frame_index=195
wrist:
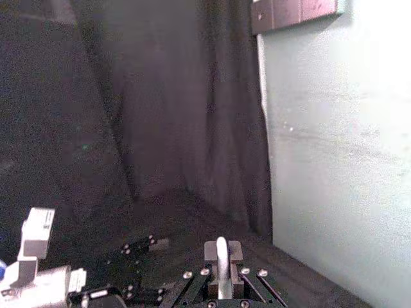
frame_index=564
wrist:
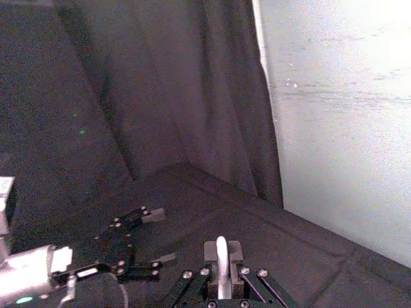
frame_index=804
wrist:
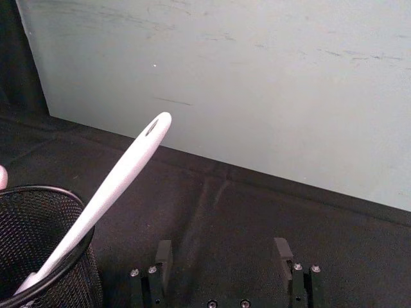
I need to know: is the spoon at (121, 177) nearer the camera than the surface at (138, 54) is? Yes
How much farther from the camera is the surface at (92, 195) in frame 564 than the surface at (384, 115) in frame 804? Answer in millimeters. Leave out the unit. 181
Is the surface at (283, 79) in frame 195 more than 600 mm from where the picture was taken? Yes
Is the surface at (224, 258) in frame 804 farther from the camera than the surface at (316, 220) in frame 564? No
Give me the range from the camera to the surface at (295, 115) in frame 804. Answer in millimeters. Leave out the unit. 625
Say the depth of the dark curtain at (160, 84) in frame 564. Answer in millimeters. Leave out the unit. 743
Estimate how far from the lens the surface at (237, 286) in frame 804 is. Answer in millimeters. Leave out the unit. 238
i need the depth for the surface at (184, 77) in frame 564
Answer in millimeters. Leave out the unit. 750
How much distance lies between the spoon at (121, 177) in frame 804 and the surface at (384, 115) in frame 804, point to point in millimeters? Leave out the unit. 621
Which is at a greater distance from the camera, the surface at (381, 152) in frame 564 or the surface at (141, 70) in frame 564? surface at (141, 70) in frame 564
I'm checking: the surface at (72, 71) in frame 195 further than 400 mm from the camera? Yes
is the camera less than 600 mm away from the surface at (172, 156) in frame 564 No
